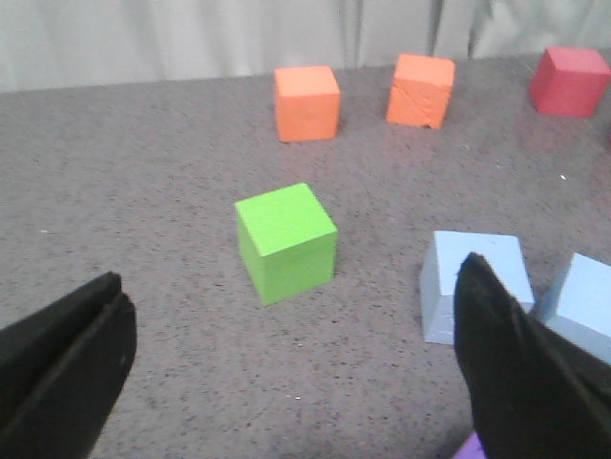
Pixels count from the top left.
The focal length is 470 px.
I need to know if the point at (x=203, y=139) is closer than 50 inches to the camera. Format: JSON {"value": true}
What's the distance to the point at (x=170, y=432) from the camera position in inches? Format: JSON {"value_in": 11.8}
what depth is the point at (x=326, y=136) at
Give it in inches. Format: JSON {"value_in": 20.5}
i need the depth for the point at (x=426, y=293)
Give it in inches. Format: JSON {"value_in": 14.0}
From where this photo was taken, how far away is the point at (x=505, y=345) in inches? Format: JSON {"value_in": 3.3}
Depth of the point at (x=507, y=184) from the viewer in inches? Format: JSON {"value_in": 18.7}
